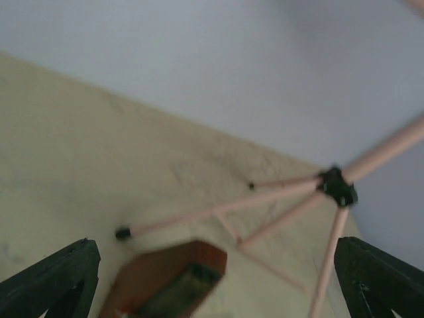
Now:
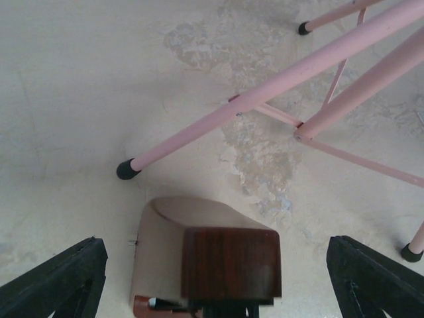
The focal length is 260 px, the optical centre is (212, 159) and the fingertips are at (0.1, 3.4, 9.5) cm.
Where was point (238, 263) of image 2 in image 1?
[212, 256]
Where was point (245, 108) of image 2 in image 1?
[208, 216]
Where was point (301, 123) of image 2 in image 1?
[240, 239]
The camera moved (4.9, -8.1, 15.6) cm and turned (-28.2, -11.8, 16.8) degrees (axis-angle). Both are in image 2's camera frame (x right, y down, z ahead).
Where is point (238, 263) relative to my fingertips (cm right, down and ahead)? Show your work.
Match in image 1: (212, 256)
Lens distortion: small
With the camera's turn undone = (212, 256) rotated by (28.2, 11.8, -16.8) degrees = (274, 114)
Parallax in y = 114 - 263 = -149 px
Pixels from centre = 114 - 159 = -45 px
Depth = (focal length * move down - pixels from centre * move ahead) / parallax = (260 * (-8.1) - (-45) * 15.6) / (-149) = (-2106 - (-702)) / (-149) = -1404 / (-149) = 9.4 cm
Right of the camera = (x - centre x) * depth / focal length = (238 - 212) * 9.4 / 260 = 0.9 cm
Down from the camera = (y - centre y) * depth / focal length = (263 - 159) * 9.4 / 260 = 3.8 cm
From the fingertips = (right, down, depth) - fingertips = (0.9, 3.8, 9.4) - (0.1, 3.4, 9.5) = (0.8, 0.4, -0.1) cm
Between the fingers? yes
